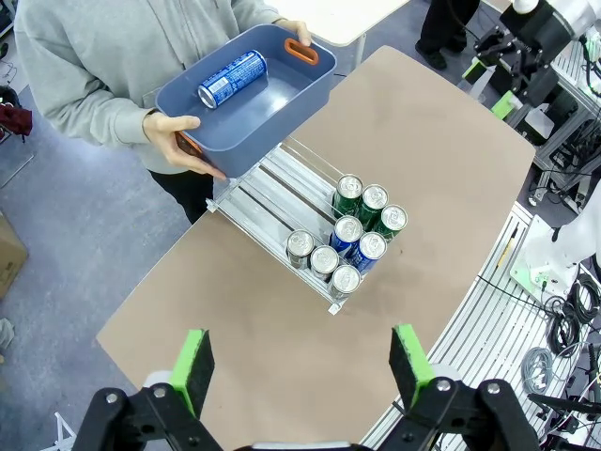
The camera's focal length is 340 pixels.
1. Distance of the surface at (485,129) from the lens, in centimeters?
87.3 cm
2. I want to know how far the surface at (263,124) is from the surface at (54,314). Report lengths in centimeters.
179.9 cm
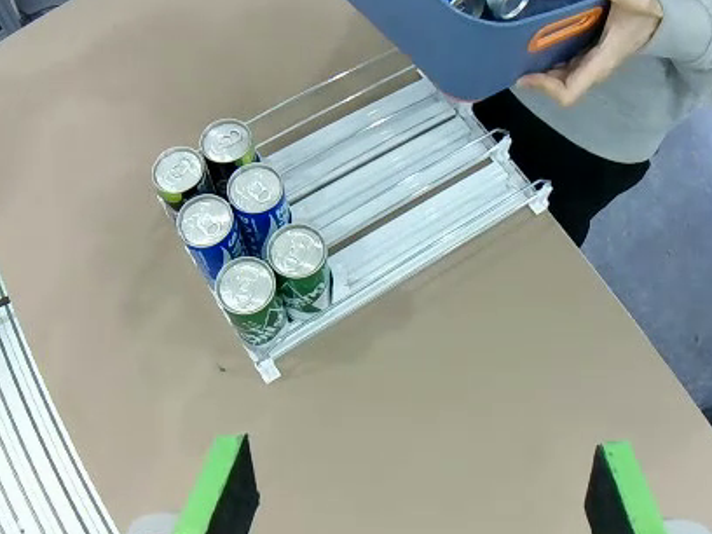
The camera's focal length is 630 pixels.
3. Distance of the surface at (681,14) from the lens, in centimeters?
44.4 cm
4. I want to know how far the surface at (149,175) is from the surface at (681,14). Report lengths in centimeters.
59.9 cm
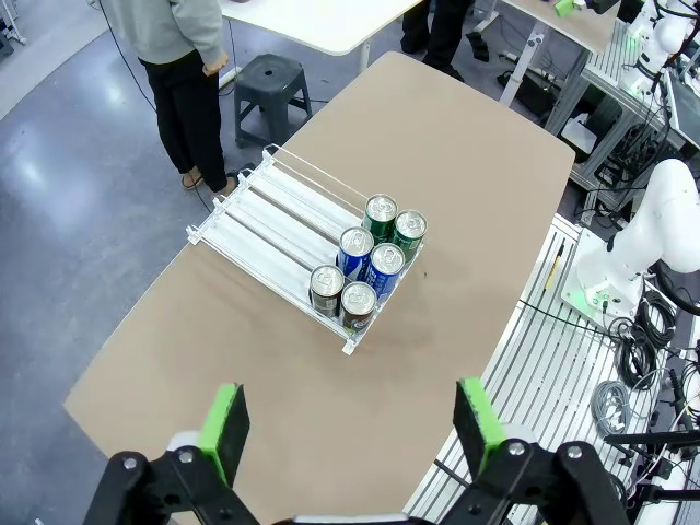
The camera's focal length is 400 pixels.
5. Distance of the surface at (384,217) from the lens, in centimeters?
61.1 cm
6. I want to know how far the surface at (384,217) is from the surface at (382,156). Report lengths in centimeters.
28.0 cm
